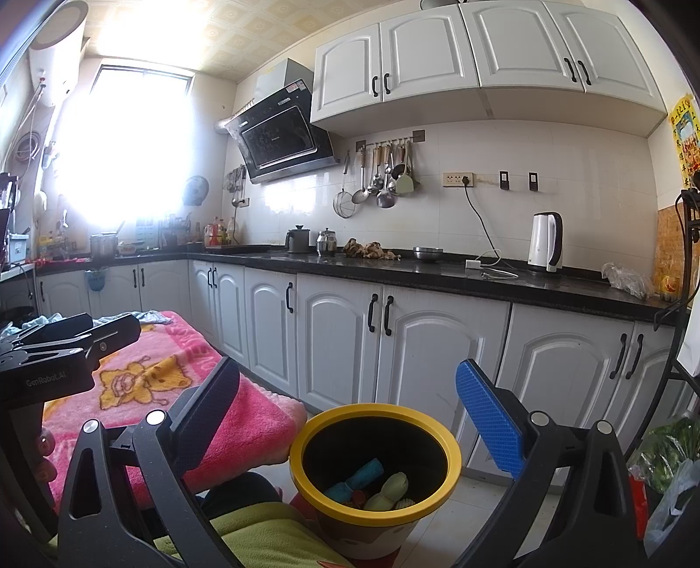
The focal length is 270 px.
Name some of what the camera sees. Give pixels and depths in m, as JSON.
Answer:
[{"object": "black countertop", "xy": [438, 280], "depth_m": 0.709}, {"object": "blanket", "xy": [245, 420], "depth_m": 0.350}, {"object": "white kettle", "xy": [545, 243], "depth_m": 0.799}, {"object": "bin", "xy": [451, 463], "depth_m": 0.328}]

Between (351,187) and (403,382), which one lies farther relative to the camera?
(351,187)

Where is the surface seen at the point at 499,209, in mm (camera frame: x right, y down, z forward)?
(696, -360, 1055)

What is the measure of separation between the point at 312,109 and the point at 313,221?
0.73 m

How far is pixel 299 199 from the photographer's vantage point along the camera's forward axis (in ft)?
5.88

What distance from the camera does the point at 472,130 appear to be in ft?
3.48

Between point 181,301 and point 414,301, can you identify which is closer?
point 414,301

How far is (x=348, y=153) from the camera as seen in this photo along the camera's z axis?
1503 millimetres

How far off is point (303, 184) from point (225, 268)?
79.5cm

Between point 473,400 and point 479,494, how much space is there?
942 millimetres

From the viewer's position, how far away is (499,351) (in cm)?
63.5

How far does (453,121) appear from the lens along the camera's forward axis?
110.6cm

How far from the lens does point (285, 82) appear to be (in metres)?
1.34

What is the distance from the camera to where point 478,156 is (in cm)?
107.2

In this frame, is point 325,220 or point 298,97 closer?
point 298,97

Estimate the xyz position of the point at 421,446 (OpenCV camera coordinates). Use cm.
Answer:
(13.9, 30.1, 42.8)

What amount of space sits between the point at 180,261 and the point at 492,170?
2.09 m

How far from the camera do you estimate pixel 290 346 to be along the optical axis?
115.0 cm
